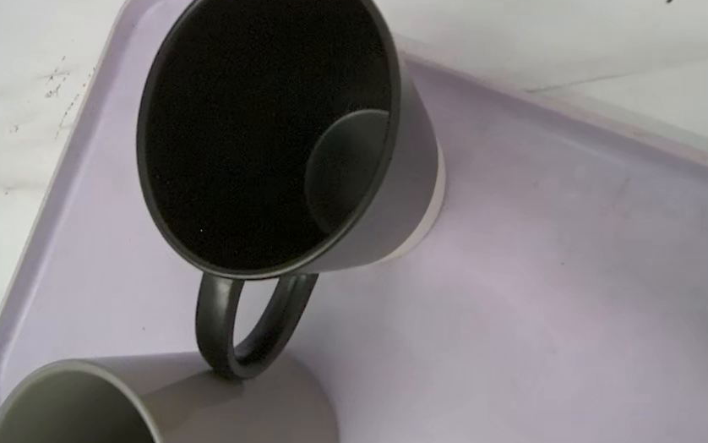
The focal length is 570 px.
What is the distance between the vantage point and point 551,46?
0.240m

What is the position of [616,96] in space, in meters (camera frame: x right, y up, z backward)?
(0.100, 0.045, -0.229)

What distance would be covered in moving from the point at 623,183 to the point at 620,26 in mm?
58

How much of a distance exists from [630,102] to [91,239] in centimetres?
27.6

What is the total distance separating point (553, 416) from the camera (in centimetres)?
21.9

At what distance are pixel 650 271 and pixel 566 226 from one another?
3.2 centimetres

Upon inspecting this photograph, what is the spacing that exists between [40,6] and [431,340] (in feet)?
1.063

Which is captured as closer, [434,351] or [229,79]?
[229,79]

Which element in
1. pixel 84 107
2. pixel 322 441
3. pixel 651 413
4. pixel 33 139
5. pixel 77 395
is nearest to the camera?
pixel 77 395

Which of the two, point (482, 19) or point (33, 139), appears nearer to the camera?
point (482, 19)

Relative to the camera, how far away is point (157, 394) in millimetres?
160

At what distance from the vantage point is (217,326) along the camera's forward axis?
17.7 cm

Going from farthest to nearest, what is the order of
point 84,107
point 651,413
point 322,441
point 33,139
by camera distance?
1. point 33,139
2. point 84,107
3. point 322,441
4. point 651,413

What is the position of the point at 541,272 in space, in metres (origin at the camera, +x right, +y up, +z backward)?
(0.072, -0.019, -0.227)

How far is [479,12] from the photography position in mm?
253

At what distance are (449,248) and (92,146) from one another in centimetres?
21.7

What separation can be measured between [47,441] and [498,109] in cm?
20.8

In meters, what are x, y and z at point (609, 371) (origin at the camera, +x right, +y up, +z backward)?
(0.092, -0.051, -0.214)

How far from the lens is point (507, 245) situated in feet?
0.764

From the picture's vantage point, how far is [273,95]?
0.712 feet

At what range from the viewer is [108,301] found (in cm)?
30.5

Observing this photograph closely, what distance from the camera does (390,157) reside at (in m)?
0.145

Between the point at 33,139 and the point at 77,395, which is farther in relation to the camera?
the point at 33,139
